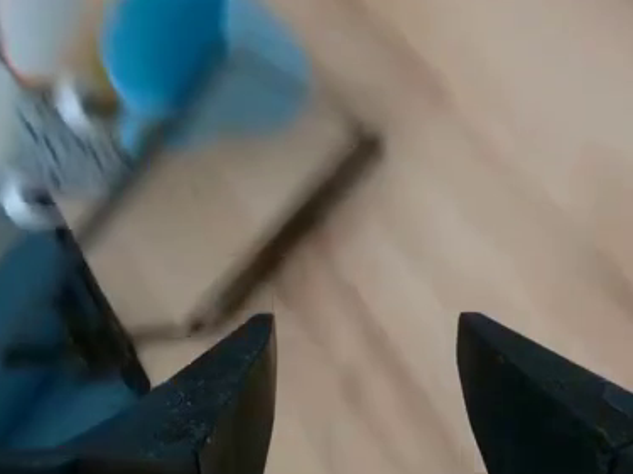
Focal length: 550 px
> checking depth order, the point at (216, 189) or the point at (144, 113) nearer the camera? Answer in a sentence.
For the point at (216, 189) versus the point at (144, 113), closer to the camera is the point at (144, 113).
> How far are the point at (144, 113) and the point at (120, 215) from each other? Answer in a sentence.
In the real scene, the point at (144, 113) and the point at (120, 215) are separated by 167 millimetres, point to point.
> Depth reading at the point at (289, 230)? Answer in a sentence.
The distance from the camera to the point at (289, 230) is 377 millimetres.
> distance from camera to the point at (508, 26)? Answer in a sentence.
The point at (508, 26) appears at a camera distance of 344 millimetres.
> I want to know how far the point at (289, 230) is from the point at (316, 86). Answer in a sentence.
The segment joining the point at (289, 230) and the point at (316, 86) has a length of 98 millimetres.
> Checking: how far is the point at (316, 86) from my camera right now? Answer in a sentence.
The distance from the camera to the point at (316, 86) is 364 millimetres.
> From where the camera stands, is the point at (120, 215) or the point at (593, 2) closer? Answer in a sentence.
Weighing the point at (120, 215) against the point at (593, 2) for camera distance, the nearer is the point at (593, 2).
